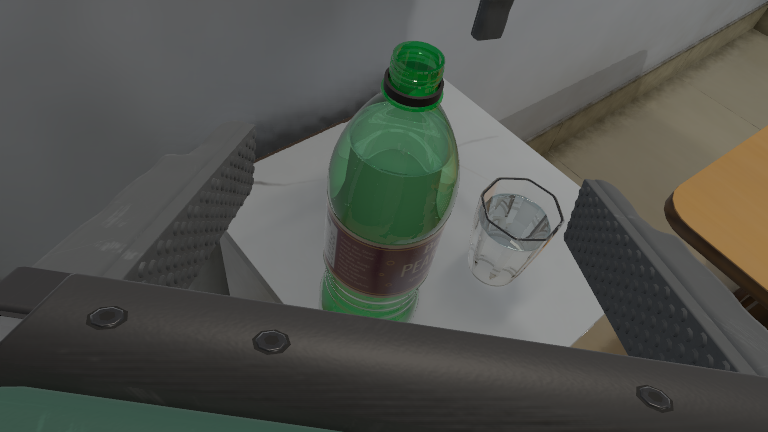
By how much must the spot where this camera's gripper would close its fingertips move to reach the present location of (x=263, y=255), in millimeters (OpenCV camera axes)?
(-124, 48, 320)

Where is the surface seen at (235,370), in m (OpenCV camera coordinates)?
(-0.017, 0.018, 0.063)

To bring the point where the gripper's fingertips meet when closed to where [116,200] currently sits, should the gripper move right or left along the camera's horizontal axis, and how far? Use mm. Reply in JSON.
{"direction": "left", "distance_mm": 69}

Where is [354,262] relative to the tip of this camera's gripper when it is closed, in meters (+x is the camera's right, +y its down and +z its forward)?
(-0.029, 0.040, 0.153)

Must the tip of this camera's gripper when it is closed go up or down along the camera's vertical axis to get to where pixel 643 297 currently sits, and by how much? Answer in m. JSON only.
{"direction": "down", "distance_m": 0.031}

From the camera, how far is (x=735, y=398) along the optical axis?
2.88 inches

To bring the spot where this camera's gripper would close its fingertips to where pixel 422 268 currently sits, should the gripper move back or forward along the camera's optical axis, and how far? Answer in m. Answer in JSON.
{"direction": "forward", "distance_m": 0.168}

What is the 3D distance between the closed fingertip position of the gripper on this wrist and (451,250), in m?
0.36

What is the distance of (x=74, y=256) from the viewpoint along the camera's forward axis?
96 mm

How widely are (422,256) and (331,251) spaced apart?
0.199 ft

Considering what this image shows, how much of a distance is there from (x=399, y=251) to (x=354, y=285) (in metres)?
0.05

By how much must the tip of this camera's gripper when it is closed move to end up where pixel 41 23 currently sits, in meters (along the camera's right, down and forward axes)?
(-0.256, -0.127, 0.200)

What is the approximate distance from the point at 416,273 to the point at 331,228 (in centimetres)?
6.4

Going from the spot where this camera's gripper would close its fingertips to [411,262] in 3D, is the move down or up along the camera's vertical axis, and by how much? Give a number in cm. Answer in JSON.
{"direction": "down", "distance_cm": 4.0}

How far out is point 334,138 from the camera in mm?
613

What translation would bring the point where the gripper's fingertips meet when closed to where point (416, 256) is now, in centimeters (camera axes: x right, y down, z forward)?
(0.9, 3.6, 14.7)

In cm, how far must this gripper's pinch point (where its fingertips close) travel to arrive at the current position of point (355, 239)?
14.0

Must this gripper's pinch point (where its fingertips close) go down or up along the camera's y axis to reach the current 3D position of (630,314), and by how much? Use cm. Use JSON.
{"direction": "down", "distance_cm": 3.6}

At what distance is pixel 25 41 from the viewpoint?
38.6cm

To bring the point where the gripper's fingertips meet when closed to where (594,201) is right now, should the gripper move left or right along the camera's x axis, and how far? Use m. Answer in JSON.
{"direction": "right", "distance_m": 0.055}
